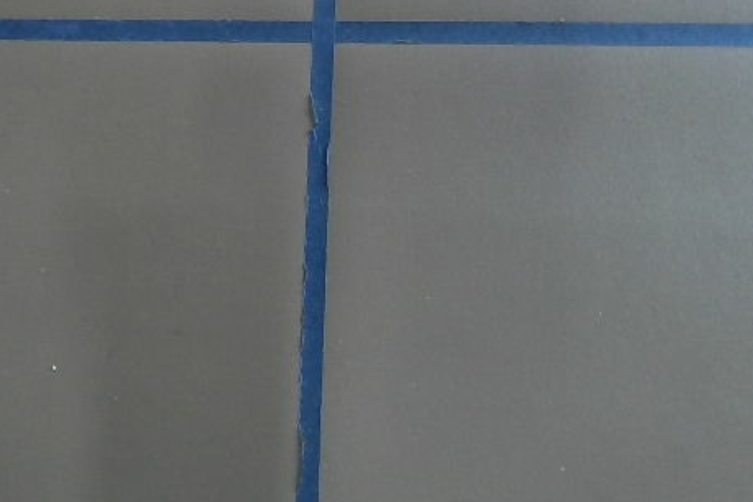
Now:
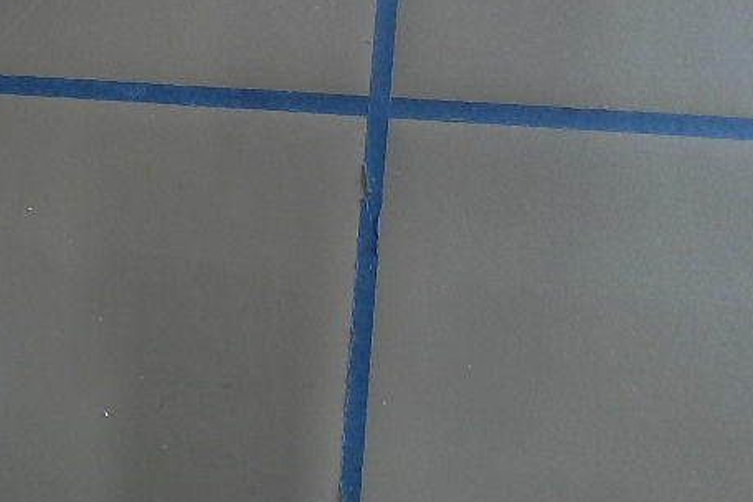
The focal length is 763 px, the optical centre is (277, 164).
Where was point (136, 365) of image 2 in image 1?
[82, 316]
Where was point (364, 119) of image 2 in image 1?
[308, 46]
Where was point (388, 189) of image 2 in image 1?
[337, 118]
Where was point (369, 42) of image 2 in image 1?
out of view
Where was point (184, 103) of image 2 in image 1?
[118, 38]
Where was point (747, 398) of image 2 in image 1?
[718, 317]
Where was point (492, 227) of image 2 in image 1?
[447, 152]
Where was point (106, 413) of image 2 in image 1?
[54, 367]
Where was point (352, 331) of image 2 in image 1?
[305, 268]
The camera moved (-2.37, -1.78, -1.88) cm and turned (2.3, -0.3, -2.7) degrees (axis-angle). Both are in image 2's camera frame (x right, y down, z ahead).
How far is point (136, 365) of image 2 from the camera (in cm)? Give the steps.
Match in image 1: (82, 316)
Lens distortion: small
Without the rotation = (82, 316) rotated by (-2.3, 0.3, 2.7) degrees = (77, 339)
Parallax in x = 77 - 136 = -59 px
Pixels from centre = 77 - 277 = -200 px
Depth = (focal length × move right - pixels from centre × move ahead) / parallax = (763 × (-2.37) - (-200) × (-1.88)) / (-59) = (-1808.31 - 376) / (-59) = -2184.31 / (-59) = 37.0 cm
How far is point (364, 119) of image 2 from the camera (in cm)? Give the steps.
Match in image 1: (308, 46)
Lens distortion: small
Without the rotation = (308, 46) rotated by (-2.3, 0.3, 2.7) degrees = (317, 79)
Parallax in x = 317 - 364 = -47 px
Pixels from centre = 317 - 277 = 40 px
Depth = (focal length × move right - pixels from centre × move ahead) / parallax = (763 × (-2.37) - 40 × (-1.88)) / (-47) = (-1808.31 - (-75.2)) / (-47) = -1733.11 / (-47) = 36.9 cm
